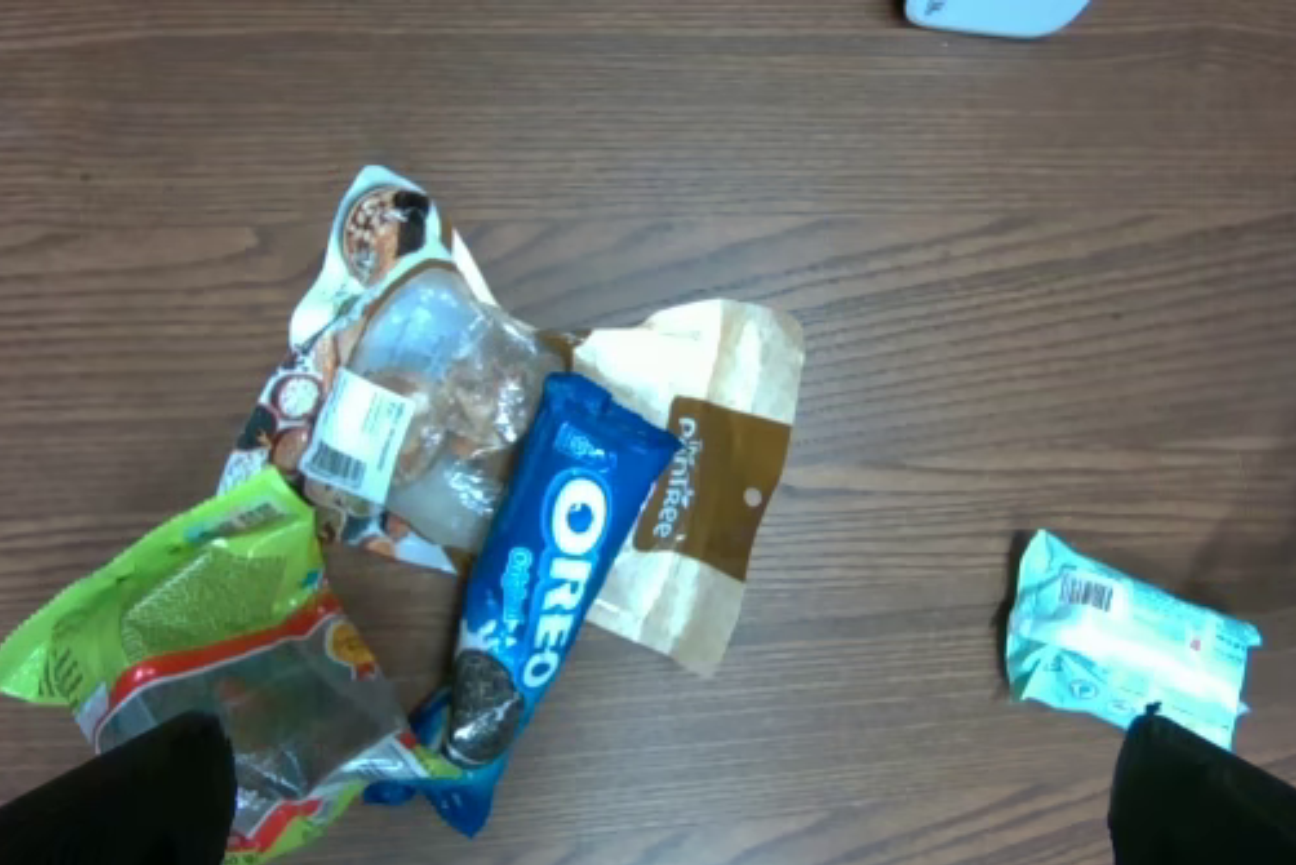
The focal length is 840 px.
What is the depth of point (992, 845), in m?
0.407
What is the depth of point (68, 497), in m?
0.351
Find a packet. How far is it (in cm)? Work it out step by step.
Pixel: (1113, 649)
Opposite edges: (1012, 610), (1243, 673)
Span in pixels = √((1243 - 1012)² + (673 - 610)²) = 239 px
Real span ≈ 11.2 cm
Distance from the camera = focal length · real span / span in pixels = 840 · 11.2 / 239 = 39.4 cm
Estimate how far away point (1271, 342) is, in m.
0.445
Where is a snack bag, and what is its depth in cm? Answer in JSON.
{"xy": [202, 628], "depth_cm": 30.9}
